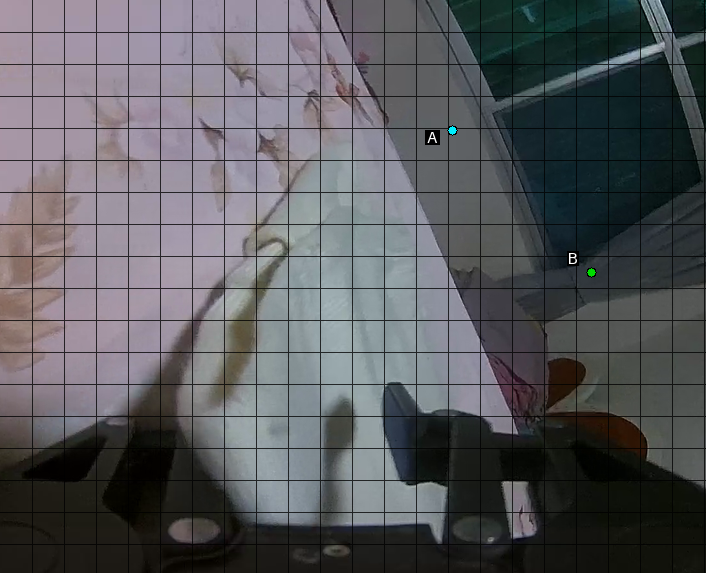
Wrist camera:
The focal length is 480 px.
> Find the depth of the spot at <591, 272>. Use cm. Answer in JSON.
{"answer_cm": 182.6}
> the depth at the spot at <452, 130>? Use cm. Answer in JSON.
{"answer_cm": 179.0}
